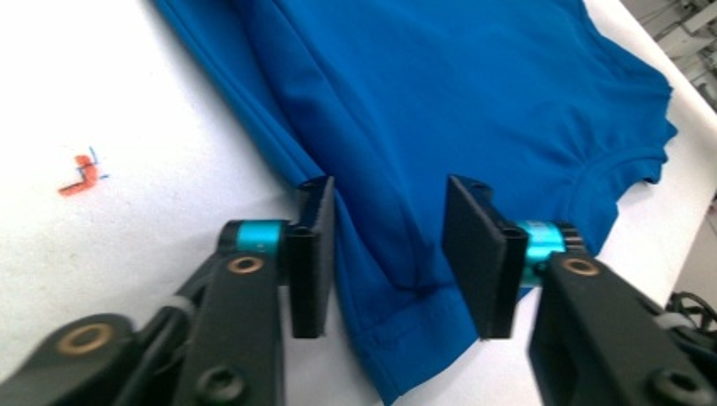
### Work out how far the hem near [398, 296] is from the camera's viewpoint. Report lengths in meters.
0.100 m

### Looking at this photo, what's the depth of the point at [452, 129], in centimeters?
16.4 cm

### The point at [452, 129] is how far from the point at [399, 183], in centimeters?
6.3 cm

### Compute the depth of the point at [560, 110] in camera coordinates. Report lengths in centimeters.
21.5 cm

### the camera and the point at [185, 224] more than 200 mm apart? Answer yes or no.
no

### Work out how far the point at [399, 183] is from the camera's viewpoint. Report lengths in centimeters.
11.5 cm

